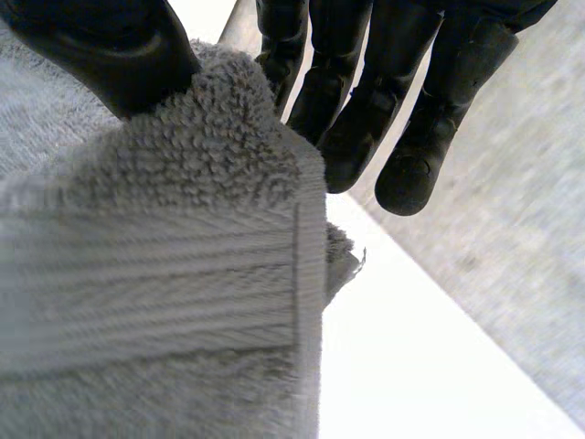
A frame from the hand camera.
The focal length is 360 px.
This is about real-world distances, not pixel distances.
d(the spot at pixel column 461, row 395, the spot at pixel column 450, row 221) = 11.3 inches
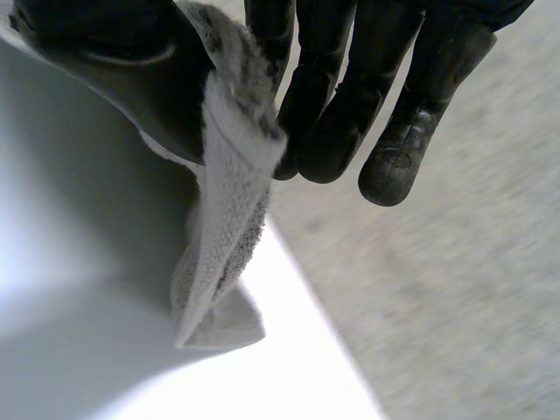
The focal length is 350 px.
d(the spot at pixel column 354, row 185, the spot at pixel column 493, row 160) = 8.6 inches
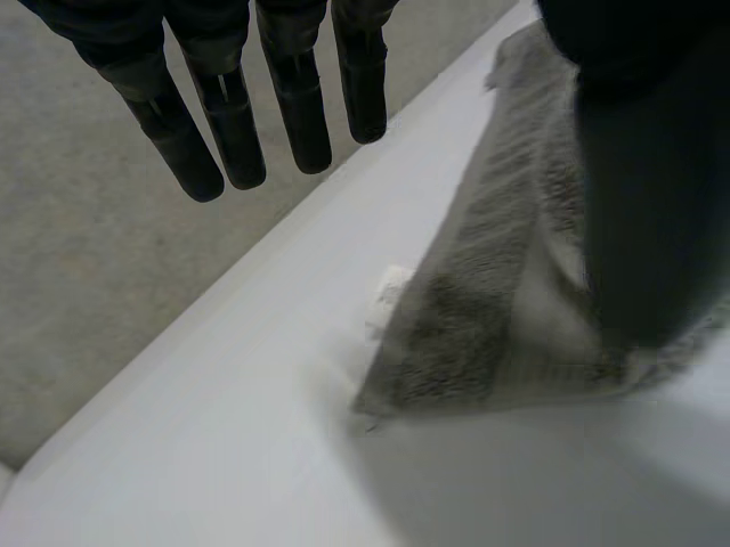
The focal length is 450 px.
d(the spot at pixel column 14, row 280, the spot at pixel column 84, row 244) = 3.8 inches
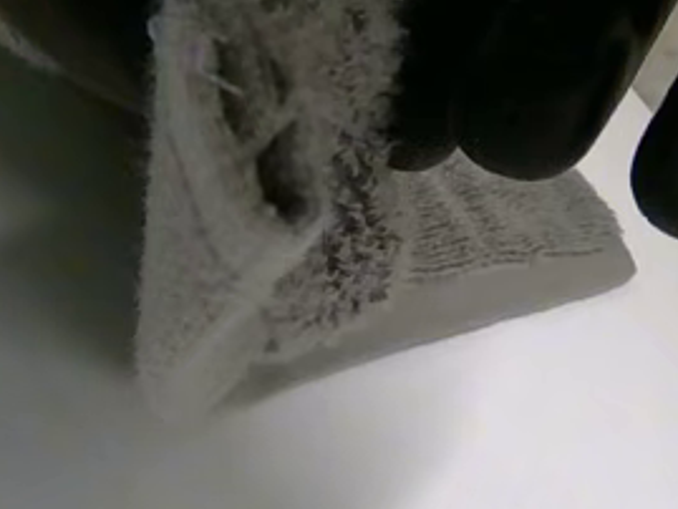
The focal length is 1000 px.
d(the spot at pixel column 654, row 278, the spot at pixel column 23, row 505) = 12.9 inches
